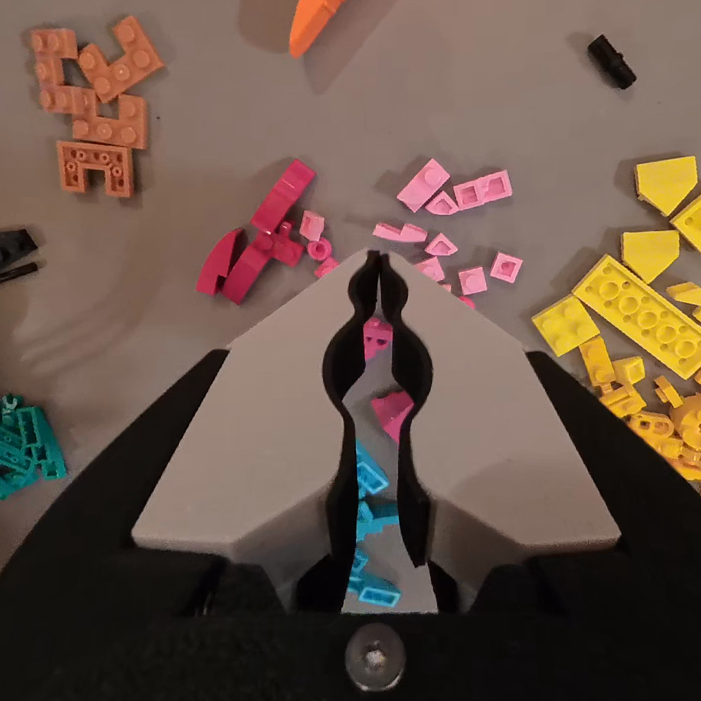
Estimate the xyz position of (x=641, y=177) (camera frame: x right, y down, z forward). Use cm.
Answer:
(8.7, -5.3, 14.3)

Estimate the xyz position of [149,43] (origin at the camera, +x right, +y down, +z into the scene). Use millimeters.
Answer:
(-61, -96, 152)

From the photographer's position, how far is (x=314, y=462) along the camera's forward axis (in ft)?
0.254

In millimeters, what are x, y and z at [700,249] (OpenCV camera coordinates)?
(106, -32, 147)

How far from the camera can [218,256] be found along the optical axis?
0.171 metres

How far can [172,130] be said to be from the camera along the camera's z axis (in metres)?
0.165

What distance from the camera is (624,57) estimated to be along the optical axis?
13.4cm

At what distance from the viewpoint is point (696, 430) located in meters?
0.166

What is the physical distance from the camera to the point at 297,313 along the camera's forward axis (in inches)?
4.21

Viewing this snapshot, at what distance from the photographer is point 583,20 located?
0.132 m

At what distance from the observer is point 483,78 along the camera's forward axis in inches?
5.63

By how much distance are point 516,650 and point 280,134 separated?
0.151 meters

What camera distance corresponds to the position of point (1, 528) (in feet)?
0.820
